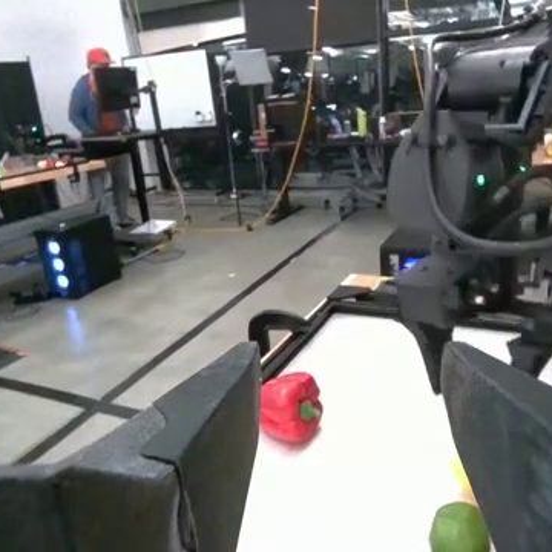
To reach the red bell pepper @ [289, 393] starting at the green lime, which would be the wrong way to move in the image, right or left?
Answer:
right
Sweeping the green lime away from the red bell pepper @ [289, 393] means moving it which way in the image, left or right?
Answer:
right
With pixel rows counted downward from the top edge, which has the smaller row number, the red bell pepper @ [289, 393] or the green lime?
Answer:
the red bell pepper
